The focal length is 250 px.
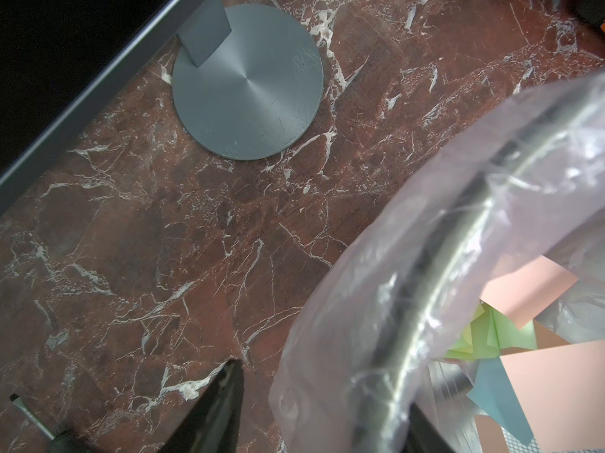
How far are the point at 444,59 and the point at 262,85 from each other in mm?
245

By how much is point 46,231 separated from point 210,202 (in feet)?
0.73

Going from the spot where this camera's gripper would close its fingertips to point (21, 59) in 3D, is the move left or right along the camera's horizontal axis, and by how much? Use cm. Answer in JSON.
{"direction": "left", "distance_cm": 13.5}

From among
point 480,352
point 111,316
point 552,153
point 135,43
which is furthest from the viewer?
point 111,316

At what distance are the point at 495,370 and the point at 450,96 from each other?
0.30 metres

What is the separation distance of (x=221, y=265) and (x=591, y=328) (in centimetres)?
33.7

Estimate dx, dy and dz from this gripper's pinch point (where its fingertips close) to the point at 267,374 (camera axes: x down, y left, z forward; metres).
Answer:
(0.121, 0.044, 0.218)

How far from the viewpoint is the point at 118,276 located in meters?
0.33

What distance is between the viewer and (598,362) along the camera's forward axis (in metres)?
0.17

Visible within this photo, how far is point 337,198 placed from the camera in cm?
32.8

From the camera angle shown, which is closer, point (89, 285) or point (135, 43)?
point (135, 43)

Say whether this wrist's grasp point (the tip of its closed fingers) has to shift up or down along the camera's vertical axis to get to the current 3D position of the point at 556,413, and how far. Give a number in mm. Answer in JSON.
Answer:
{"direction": "down", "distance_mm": 64}

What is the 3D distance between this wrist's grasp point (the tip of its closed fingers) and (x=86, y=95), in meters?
0.18

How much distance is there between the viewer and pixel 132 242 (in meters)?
0.33

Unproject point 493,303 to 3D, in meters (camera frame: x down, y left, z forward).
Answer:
(0.058, -0.154, 0.204)

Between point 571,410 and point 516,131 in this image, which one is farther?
point 571,410

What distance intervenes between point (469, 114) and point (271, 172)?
268 millimetres

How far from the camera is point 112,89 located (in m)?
0.16

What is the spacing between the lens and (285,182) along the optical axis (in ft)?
1.09

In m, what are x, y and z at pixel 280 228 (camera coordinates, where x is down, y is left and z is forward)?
(0.003, 0.028, 0.327)

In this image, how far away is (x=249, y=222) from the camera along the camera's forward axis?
0.33 m

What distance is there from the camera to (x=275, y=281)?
322 mm

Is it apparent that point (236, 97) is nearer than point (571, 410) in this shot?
No

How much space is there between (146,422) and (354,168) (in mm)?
395

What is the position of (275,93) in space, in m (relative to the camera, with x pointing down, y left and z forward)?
(-0.162, 0.035, 0.329)

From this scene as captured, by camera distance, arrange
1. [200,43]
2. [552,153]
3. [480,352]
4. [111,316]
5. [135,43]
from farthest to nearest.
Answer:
1. [111,316]
2. [200,43]
3. [480,352]
4. [135,43]
5. [552,153]

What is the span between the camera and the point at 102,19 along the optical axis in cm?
13.5
